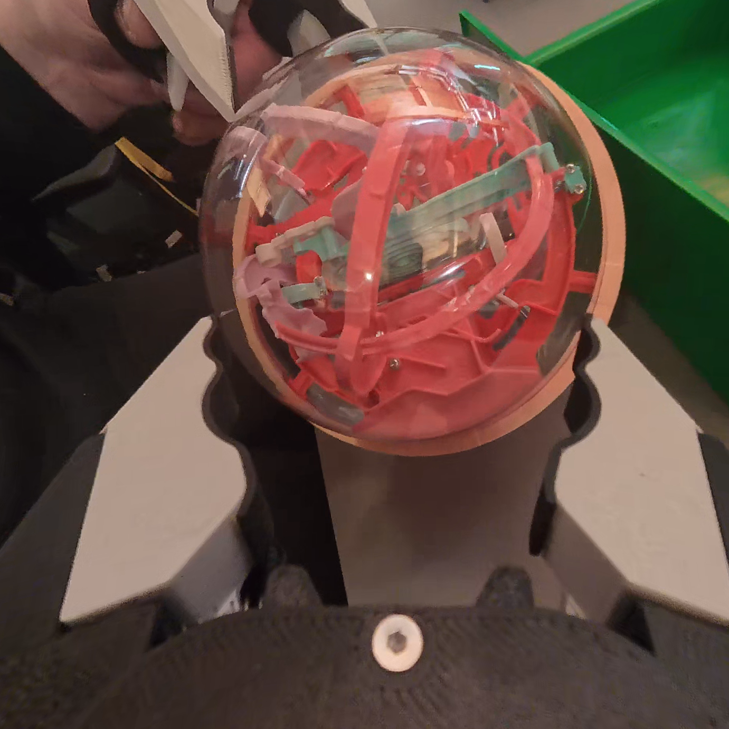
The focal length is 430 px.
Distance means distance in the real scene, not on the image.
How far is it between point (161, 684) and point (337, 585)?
0.188 meters

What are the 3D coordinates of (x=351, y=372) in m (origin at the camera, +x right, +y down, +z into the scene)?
(-0.003, 0.002, 0.125)

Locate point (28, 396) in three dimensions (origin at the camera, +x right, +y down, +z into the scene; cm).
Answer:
(-21.4, 1.9, 29.7)

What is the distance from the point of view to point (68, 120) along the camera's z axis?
0.950 ft

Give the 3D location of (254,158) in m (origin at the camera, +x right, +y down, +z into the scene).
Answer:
(-0.033, -0.063, 0.131)

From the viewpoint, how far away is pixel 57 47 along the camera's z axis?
9.69 inches

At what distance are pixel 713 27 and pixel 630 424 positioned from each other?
1.268 ft

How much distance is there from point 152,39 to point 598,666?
247mm

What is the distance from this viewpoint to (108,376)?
1.157 feet

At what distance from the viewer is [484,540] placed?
7.81 inches

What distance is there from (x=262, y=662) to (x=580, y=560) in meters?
0.047

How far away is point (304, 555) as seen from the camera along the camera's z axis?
0.770 feet

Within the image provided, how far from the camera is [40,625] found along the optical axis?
0.060 m

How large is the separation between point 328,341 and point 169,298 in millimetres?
341

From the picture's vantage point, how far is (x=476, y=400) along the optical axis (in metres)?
0.129

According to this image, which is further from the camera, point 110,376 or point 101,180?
point 101,180

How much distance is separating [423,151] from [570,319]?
6.7cm

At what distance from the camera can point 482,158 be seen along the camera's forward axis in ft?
0.397

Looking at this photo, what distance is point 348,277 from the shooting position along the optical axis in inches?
4.61
